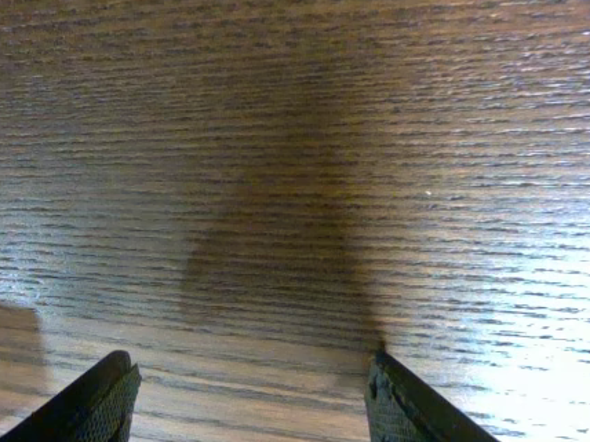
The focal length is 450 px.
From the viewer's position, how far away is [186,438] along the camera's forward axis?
0.116 meters

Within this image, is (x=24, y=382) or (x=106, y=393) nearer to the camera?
(x=106, y=393)

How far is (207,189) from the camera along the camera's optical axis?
0.091m

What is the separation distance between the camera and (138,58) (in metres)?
0.083

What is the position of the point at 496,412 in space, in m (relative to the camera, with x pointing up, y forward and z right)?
(-0.040, 0.099, 0.042)

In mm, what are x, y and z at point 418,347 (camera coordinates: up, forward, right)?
(-26, 96, 25)

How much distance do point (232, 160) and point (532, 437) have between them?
8.6cm

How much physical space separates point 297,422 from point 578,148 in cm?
8.2

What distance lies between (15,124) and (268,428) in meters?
0.093

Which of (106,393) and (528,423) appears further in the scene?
(528,423)

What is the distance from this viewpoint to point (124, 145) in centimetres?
9.0

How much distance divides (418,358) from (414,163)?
0.138ft

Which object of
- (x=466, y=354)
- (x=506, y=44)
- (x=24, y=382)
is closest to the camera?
(x=506, y=44)

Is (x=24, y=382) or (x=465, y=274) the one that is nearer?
(x=465, y=274)

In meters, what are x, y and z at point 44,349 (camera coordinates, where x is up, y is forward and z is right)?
(-0.034, 0.113, -0.067)

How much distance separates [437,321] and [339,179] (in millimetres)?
35

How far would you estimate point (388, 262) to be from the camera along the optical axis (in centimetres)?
9.1

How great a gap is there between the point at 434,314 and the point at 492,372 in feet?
0.057

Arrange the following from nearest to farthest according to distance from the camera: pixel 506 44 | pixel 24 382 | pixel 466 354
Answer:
pixel 506 44, pixel 466 354, pixel 24 382

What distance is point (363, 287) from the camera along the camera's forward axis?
0.093 metres

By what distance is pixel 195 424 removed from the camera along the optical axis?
11.4 cm

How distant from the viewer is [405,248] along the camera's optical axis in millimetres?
89

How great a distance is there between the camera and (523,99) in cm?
7.7
